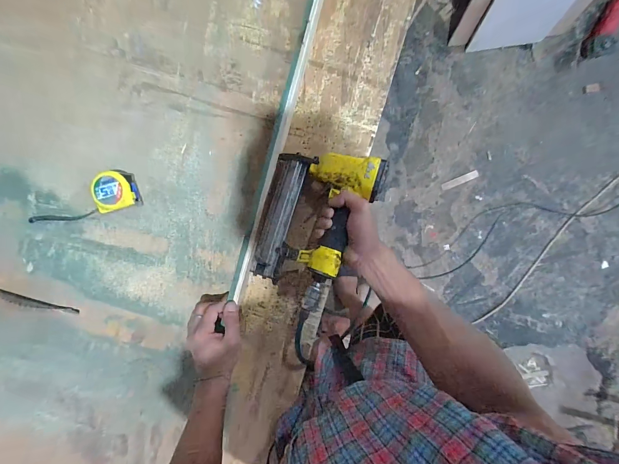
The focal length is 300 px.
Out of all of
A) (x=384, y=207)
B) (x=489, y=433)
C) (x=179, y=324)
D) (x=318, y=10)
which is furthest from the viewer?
(x=384, y=207)

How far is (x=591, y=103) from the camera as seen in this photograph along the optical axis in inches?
52.65

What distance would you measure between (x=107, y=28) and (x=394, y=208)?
111.2 cm

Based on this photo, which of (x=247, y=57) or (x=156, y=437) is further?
(x=156, y=437)

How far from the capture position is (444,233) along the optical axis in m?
1.33

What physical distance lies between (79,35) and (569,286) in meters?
1.82

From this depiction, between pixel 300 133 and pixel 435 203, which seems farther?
pixel 435 203

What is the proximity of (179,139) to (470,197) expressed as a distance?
4.073 feet

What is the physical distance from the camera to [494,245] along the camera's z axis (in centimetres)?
130.2

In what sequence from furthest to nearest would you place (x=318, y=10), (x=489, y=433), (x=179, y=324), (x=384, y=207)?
1. (x=384, y=207)
2. (x=179, y=324)
3. (x=318, y=10)
4. (x=489, y=433)

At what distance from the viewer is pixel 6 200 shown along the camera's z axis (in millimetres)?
544

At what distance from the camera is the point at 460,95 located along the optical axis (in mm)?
1299

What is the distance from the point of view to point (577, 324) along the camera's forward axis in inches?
50.88

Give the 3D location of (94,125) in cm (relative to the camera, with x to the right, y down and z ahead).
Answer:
(-37.7, -18.7, 52.1)

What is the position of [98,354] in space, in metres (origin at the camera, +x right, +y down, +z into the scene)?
(-0.400, 0.232, 0.563)

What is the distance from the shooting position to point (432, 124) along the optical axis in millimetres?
1317

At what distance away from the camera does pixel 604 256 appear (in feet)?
4.27

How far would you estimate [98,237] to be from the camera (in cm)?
54.2

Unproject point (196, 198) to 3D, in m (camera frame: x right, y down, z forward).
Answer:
(-0.202, -0.059, 0.531)

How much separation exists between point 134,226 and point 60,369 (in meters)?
0.32

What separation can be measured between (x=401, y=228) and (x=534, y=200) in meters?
0.61

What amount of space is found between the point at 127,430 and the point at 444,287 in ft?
3.99
